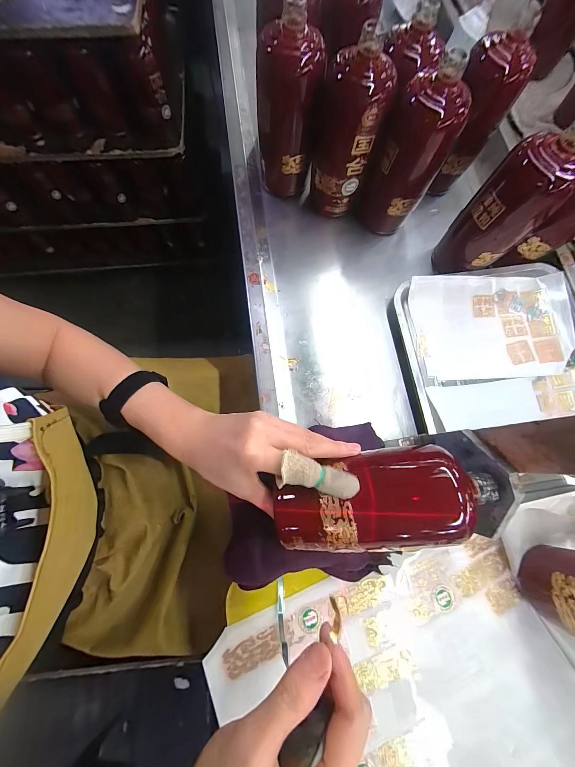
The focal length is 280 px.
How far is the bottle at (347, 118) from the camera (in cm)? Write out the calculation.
Opposite edges: (371, 20), (337, 217)
Physical size ≈ 26.4 cm
Apparent size = sqrt((371 - 337)^2 + (217 - 20)^2) = 200 px
Depth = focal length * physical size / apparent size = 280 * 26.4 / 200 = 37.0 cm
